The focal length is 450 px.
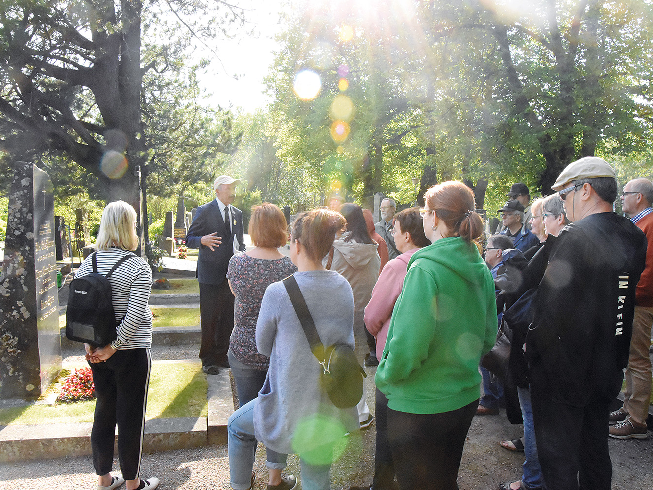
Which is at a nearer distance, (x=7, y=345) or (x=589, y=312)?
(x=589, y=312)

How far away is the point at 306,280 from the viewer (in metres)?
2.28

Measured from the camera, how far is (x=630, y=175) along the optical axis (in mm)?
54604

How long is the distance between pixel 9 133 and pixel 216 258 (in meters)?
9.28

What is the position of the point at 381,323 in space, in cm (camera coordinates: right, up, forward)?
(35, -51, 290)

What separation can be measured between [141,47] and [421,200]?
11658mm

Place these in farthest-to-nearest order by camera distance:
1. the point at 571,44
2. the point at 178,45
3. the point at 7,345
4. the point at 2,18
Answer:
the point at 178,45 → the point at 571,44 → the point at 2,18 → the point at 7,345

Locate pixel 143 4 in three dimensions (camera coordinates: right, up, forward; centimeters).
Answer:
(-424, 558, 1055)

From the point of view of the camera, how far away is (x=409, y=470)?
6.81ft

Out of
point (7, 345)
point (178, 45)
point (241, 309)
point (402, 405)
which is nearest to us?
point (402, 405)

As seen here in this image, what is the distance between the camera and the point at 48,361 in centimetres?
478

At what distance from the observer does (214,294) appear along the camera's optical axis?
5.35 meters

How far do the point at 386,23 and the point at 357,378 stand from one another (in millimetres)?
14670

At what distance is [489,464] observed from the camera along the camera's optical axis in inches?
140

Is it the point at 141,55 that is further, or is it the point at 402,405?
the point at 141,55

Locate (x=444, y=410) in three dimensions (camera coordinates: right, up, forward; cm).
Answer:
(53, -75, 202)

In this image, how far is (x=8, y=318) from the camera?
4.46 meters

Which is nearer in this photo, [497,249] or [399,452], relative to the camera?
[399,452]

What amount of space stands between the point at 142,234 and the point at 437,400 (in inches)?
471

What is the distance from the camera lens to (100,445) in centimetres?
302

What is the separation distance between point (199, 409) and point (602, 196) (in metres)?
3.77

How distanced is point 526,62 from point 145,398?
39.4ft

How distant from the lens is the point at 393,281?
2.79 metres
